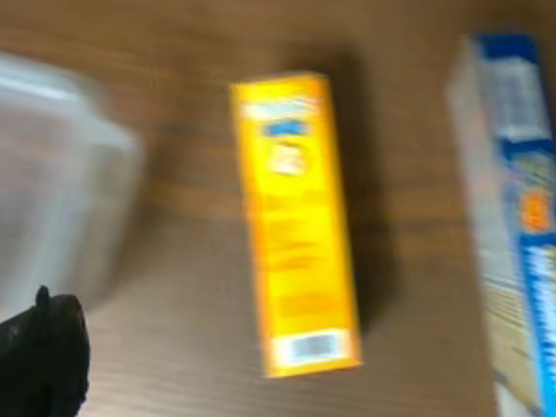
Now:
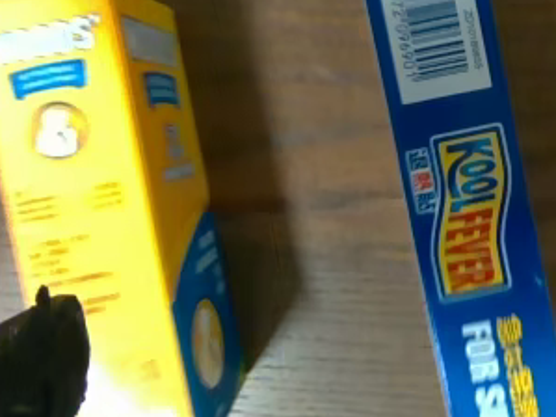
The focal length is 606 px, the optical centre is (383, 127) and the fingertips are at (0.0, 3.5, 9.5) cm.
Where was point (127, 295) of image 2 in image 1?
[325, 257]
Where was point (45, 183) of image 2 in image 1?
[277, 188]
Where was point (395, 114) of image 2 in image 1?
[498, 145]
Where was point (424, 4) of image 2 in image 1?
[512, 95]
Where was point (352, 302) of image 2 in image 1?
[429, 295]
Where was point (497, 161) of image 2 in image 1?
[553, 172]
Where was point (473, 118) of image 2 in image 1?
[537, 149]
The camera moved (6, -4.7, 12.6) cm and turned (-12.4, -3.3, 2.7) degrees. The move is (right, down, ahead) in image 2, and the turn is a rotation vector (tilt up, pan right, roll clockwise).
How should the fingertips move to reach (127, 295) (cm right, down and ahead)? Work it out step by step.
Same point in image 1: (325, 257)
Lens distortion: small
Without the rotation = (325, 257) rotated by (12.4, 3.3, -2.7) degrees = (364, 125)
Shift in x = 364 − 127 = 237 px
Pixels from centre = 364 − 383 = -19 px
Depth = (focal length × move right − pixels from centre × move ahead) ÷ shift = (606 × 6 − (-19) × 12.6) ÷ 237 = (3636 − (-239.4)) ÷ 237 = 3875.4 ÷ 237 = 16.4 cm
Right of the camera = (x − centre x) × depth ÷ focal length = (127 − 383) × 16.4 ÷ 606 = -6.9 cm
Down from the camera = (y − centre y) × depth ÷ focal length = (295 − 127) × 16.4 ÷ 606 = 4.5 cm
From the fingertips = (right, down, depth) − fingertips = (-6.9, 4.5, 16.4) − (0.0, 3.5, 9.5) = (-6.9, 1.0, 6.9) cm
Between the fingers? no
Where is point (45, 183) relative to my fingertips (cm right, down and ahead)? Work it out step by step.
Same point in image 1: (277, 188)
Lens distortion: small
Without the rotation = (277, 188) rotated by (12.4, 3.3, -2.7) degrees = (313, 60)
Shift in x = 313 − 45 = 268 px
Pixels from centre = 313 − 383 = -70 px
Depth = (focal length × move right − pixels from centre × move ahead) ÷ shift = (606 × 6 − (-70) × 12.6) ÷ 268 = (3636 − (-882)) ÷ 268 = 4518 ÷ 268 = 16.9 cm
Right of the camera = (x − centre x) × depth ÷ focal length = (45 − 383) × 16.9 ÷ 606 = -9.4 cm
Down from the camera = (y − centre y) × depth ÷ focal length = (183 − 127) × 16.9 ÷ 606 = 1.6 cm
From the fingertips = (right, down, depth) − fingertips = (-9.4, 1.6, 16.9) − (0.0, 3.5, 9.5) = (-9.4, -1.9, 7.4) cm
Between the fingers? no
